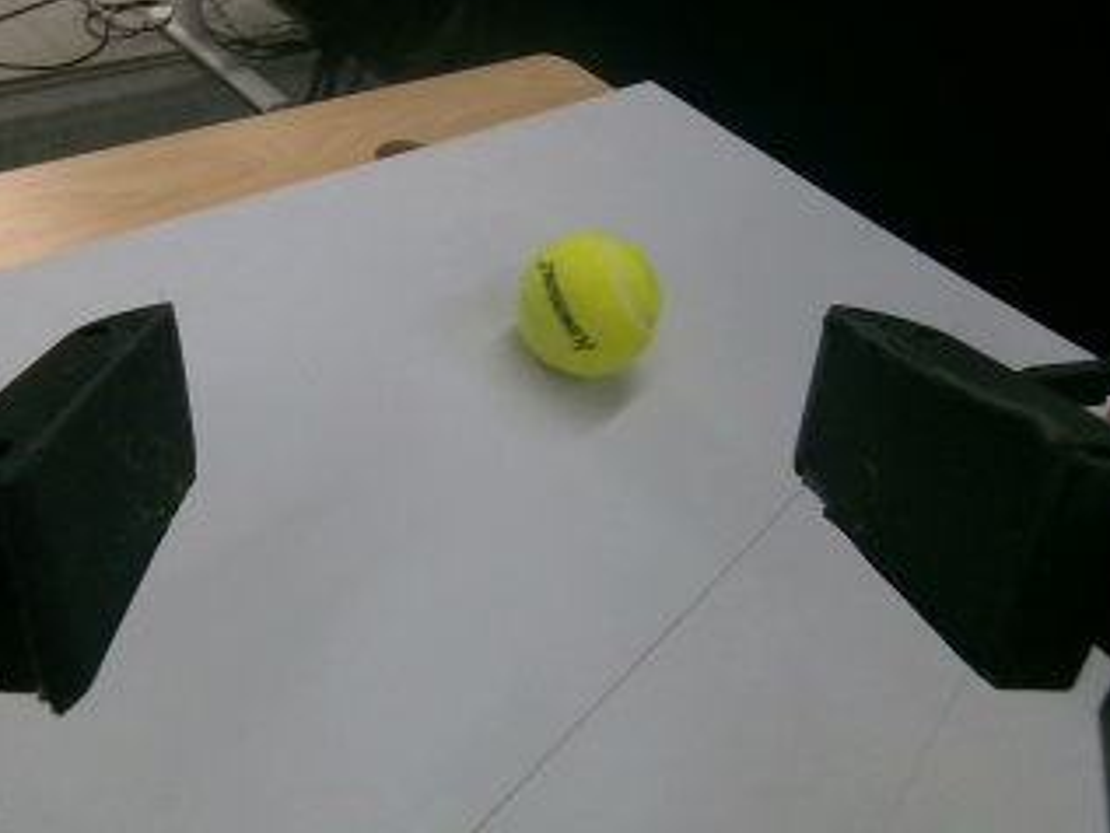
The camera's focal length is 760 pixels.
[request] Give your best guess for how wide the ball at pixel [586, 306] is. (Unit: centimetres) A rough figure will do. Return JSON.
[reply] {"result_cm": 6}
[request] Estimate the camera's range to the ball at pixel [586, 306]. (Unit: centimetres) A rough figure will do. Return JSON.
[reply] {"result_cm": 33}
